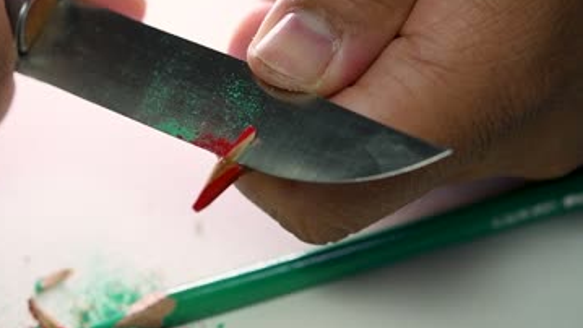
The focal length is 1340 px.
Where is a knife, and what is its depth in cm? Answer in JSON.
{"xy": [195, 90], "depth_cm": 23.2}
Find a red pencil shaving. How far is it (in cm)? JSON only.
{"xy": [224, 171], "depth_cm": 23.0}
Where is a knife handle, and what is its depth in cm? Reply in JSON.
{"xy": [26, 4], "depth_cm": 25.4}
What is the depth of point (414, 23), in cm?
23.4
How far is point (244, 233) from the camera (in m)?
0.274
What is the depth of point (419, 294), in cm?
26.2
